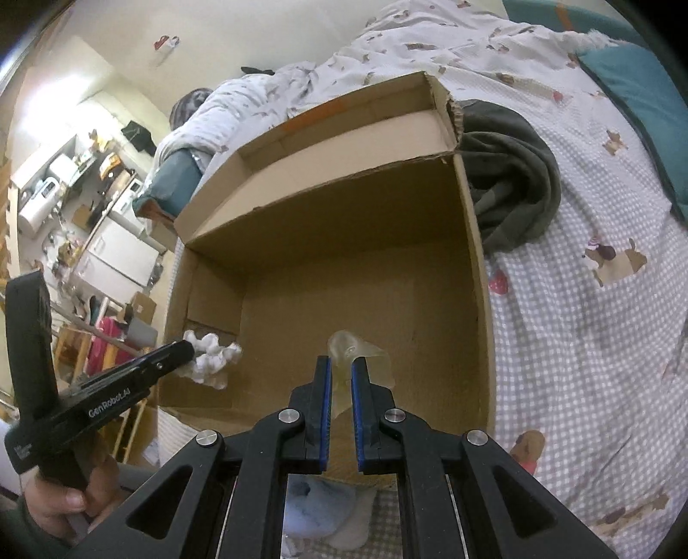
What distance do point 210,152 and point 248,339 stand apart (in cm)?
59.3

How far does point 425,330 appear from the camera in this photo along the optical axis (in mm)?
214

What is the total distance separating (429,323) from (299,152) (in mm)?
259

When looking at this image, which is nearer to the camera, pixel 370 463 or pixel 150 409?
pixel 370 463

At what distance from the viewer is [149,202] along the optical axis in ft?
1.475

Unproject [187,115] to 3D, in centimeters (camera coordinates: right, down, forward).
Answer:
(-62.4, -73.9, 73.9)

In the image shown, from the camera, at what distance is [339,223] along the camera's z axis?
21.7cm

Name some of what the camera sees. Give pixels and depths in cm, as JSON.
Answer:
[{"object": "grey garment", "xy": [508, 181], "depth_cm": 19.7}, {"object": "open cardboard box", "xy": [326, 189], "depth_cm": 17.7}]

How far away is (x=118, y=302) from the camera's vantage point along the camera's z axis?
5.914 feet

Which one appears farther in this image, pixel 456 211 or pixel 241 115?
pixel 241 115

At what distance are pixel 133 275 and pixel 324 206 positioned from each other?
275.7 centimetres

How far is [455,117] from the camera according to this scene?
12.4cm

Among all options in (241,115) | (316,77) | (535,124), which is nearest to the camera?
(535,124)

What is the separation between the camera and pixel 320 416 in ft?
0.271

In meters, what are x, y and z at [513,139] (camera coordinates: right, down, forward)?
(0.161, -0.149, 0.177)

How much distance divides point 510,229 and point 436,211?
0.262ft

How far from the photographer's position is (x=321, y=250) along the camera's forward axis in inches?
10.51

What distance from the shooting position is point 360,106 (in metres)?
0.263
